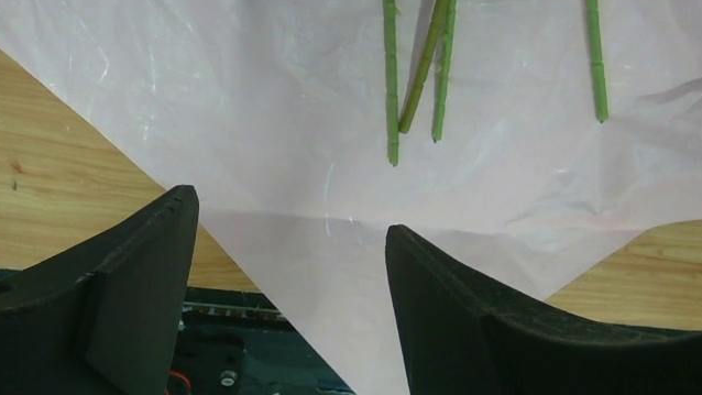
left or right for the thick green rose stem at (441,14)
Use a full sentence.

Compared with the jaws, the thick green rose stem at (441,14) is off to the right.

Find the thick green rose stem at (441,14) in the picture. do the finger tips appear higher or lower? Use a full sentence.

The finger tips are lower in the picture.

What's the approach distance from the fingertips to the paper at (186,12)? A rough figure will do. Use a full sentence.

The approach-axis offset between the TCP and the paper at (186,12) is 13 cm.

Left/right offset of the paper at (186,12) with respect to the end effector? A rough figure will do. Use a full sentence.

Centering the tool tip on the paper at (186,12) calls for a sideways translation of 5 cm left.

